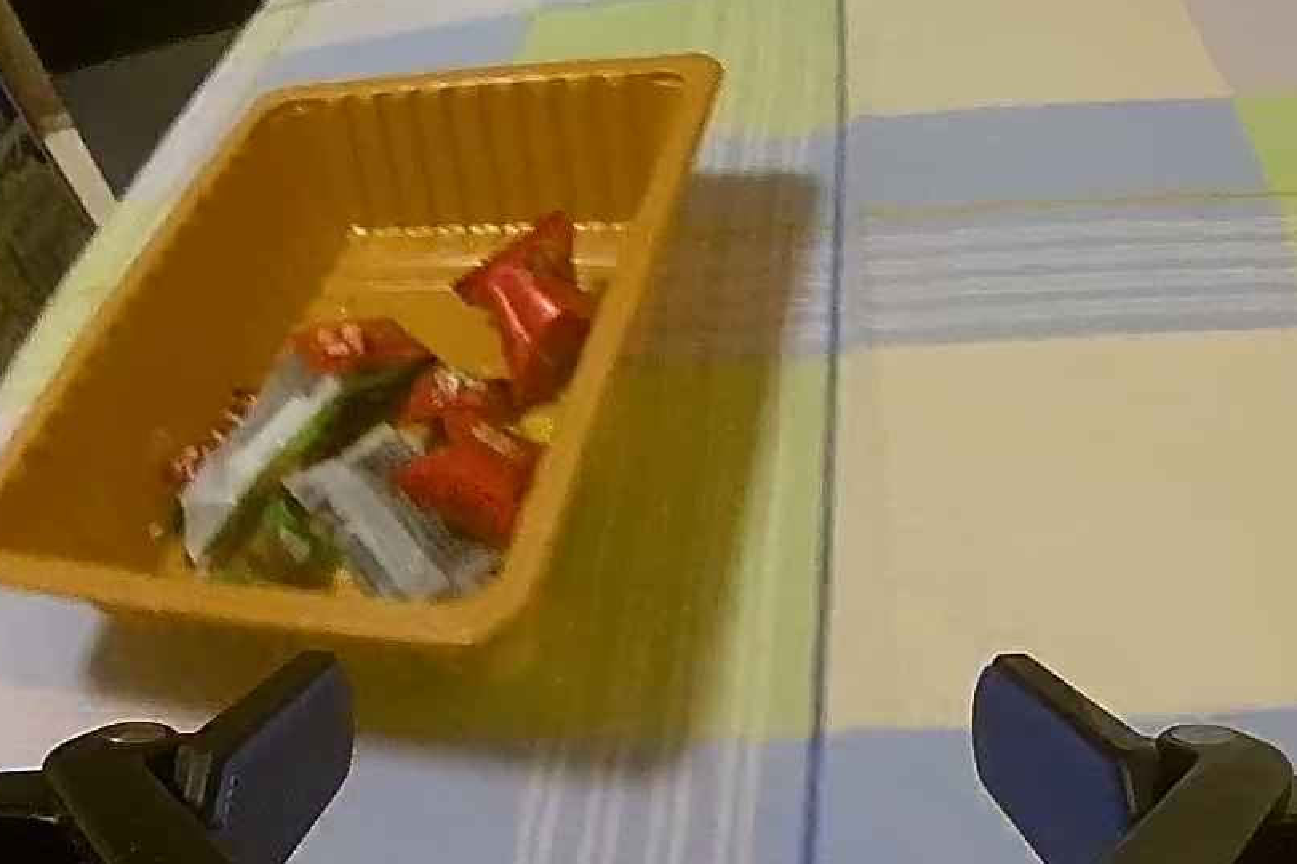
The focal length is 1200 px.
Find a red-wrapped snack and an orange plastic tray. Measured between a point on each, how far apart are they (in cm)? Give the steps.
Red-wrapped snack: at (475, 480), depth ≈ 34.5 cm
Orange plastic tray: at (351, 199), depth ≈ 52.1 cm
Gap across the image ≈ 14.0 cm
Depth gap = 52.1 - 34.5 = 17.6 cm
Total distance = √(gap across the image² + depth gap²) = √(14.0² + 17.6²) = 22.5 cm
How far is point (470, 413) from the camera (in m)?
0.383
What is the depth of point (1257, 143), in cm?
44.2
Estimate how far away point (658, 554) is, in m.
0.370
